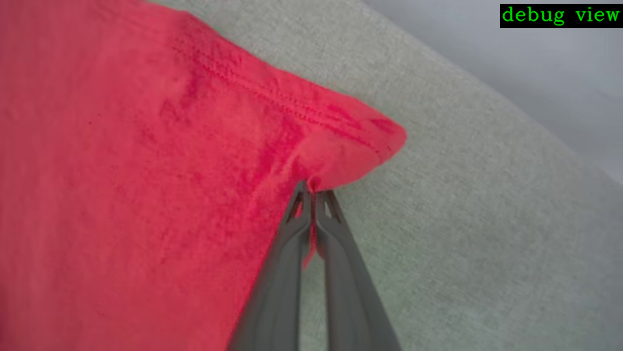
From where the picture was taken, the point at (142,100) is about 5.0 in away.
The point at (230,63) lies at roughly 5.2 in from the camera.
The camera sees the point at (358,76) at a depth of 5.7 in.
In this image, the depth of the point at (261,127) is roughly 5.1 in.
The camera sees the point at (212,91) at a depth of 5.2 in.
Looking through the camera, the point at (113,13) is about 5.2 in away.
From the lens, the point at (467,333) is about 5.3 in away.
